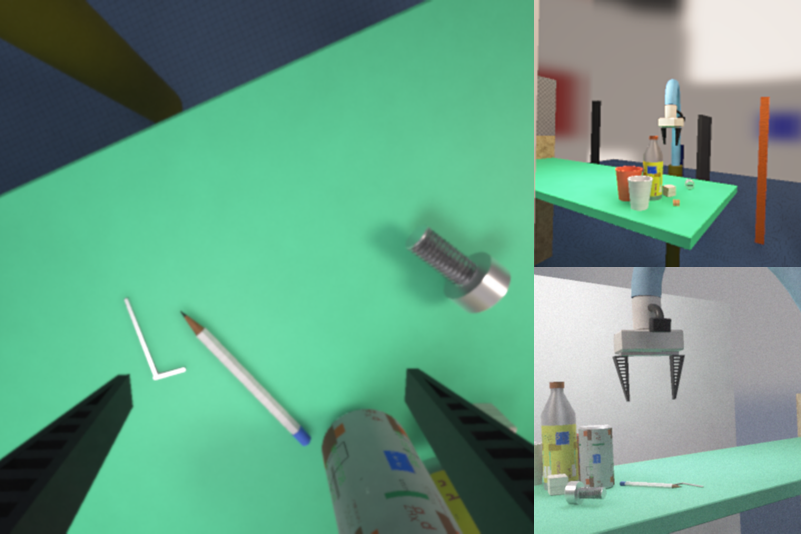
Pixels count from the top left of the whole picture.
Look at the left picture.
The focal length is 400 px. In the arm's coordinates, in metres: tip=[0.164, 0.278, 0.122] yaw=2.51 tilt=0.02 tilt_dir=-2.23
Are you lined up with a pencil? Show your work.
Pencil: pixel (248, 380)
Spot straight below the gripper: (266, 268)
Gap right in the image ≈ -0.014 m
Gap up in the image ≈ -0.081 m
Image right, in the arm's axes = (cos(yaw), sin(yaw)) = (cos(2.51), sin(2.51)) = (-0.807, 0.590)
Image up, in the arm's axes = (-sin(yaw), cos(yaw)) = (-0.590, -0.807)
Move = gap right · image right + gap up · image up = -0.014 · (-0.807, 0.590) + (-0.081) · (-0.590, -0.807) = (0.059, 0.057) m
Target = tip + move = (0.164, 0.278) + (0.059, 0.057) = (0.223, 0.335) m
Distance to move = √(0.059² + 0.057²) = 0.082 m
Lined up (within 0.02 m)? 0.082 ≥ 0.02, so no
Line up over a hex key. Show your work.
Hex key: pixel (146, 347)
Spot straight below the gripper: (266, 268)
Gap right in the image ≈ -0.088 m
Gap up in the image ≈ -0.056 m
Image right, in the arm's axes = (cos(yaw), sin(yaw)) = (cos(2.51), sin(2.51)) = (-0.807, 0.590)
Image up, in the arm's axes = (-sin(yaw), cos(yaw)) = (-0.590, -0.807)
Move = gap right · image right + gap up · image up = -0.088 · (-0.807, 0.590) + (-0.056) · (-0.590, -0.807) = (0.104, -0.007) m
Target = tip + move = (0.164, 0.278) + (0.104, -0.007) = (0.268, 0.271) m
Distance to move = √(0.104² + (-0.007)²) = 0.104 m
Lined up before moving (within 0.02 m)? 0.104 ≥ 0.02, so no
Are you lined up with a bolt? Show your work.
Bolt: pixel (464, 274)
Spot straight below the gripper: (266, 268)
Gap right in the image ≈ 0.127 m
Gap up in the image ≈ 0.000 m
Image right, in the arm's axes = (cos(yaw), sin(yaw)) = (cos(2.51), sin(2.51)) = (-0.807, 0.590)
Image up, in the arm's axes = (-sin(yaw), cos(yaw)) = (-0.590, -0.807)
Move = gap right · image right + gap up · image up = 0.127 · (-0.807, 0.590) + 0.000 · (-0.590, -0.807) = (-0.102, 0.075) m
Target = tip + move = (0.164, 0.278) + (-0.102, 0.075) = (0.062, 0.353) m
Distance to move = √((-0.102)² + 0.075²) = 0.127 m
Lined up (within 0.02 m)? 0.127 ≥ 0.02, so no
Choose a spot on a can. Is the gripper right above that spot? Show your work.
Can: pixel (380, 478)
Spot straight below the gripper: (266, 268)
Gap right in the image ≈ 0.065 m
Gap up in the image ≈ -0.109 m
Image right, in the arm's axes = (cos(yaw), sin(yaw)) = (cos(2.51), sin(2.51)) = (-0.807, 0.590)
Image up, in the arm's axes = (-sin(yaw), cos(yaw)) = (-0.590, -0.807)
Move = gap right · image right + gap up · image up = 0.065 · (-0.807, 0.590) + (-0.109) · (-0.590, -0.807) = (0.012, 0.126) m
Target = tip + move = (0.164, 0.278) + (0.012, 0.126) = (0.176, 0.404) m
Distance to move = √(0.012² + 0.126²) = 0.127 m
Lined up (within 0.02 m)? 0.127 ≥ 0.02, so no
